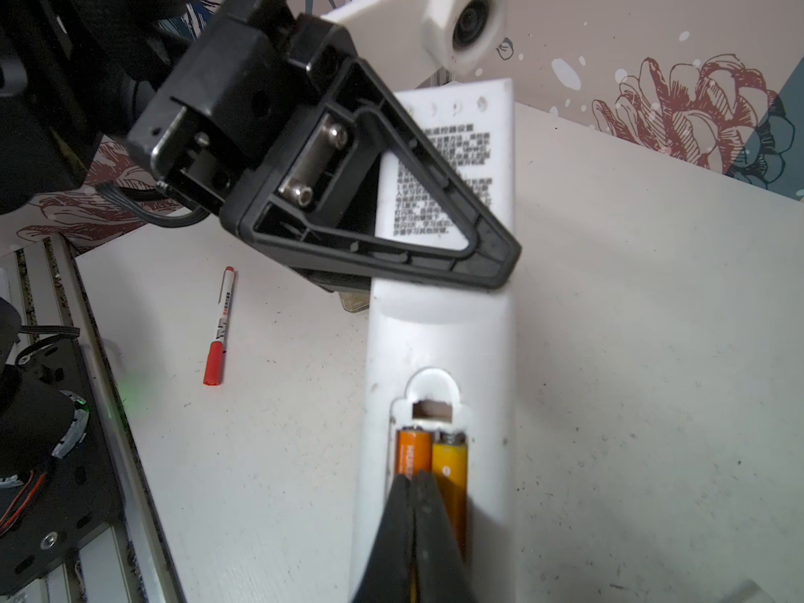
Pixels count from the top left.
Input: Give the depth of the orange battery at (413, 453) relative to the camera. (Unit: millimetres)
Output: 95 millimeters
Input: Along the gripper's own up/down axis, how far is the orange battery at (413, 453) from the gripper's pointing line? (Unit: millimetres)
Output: up 8 millimeters
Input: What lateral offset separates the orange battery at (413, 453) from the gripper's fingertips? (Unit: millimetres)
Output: right 1 millimeter
